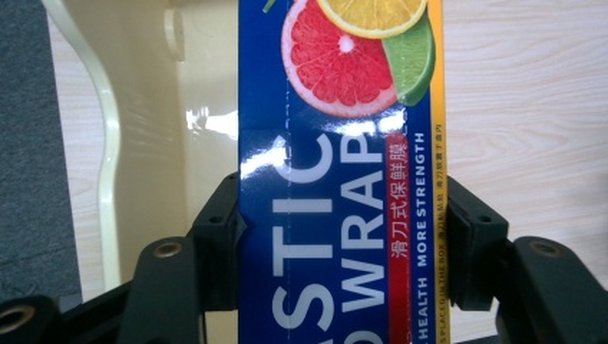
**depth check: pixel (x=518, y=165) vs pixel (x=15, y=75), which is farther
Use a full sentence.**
Given pixel (x=518, y=165) and pixel (x=15, y=75), the farther one from the lens is pixel (x=15, y=75).

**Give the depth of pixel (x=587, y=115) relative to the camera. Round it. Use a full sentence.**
The depth of pixel (x=587, y=115) is 42 cm.

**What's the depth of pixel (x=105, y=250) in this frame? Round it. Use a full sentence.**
The depth at pixel (x=105, y=250) is 19 cm.

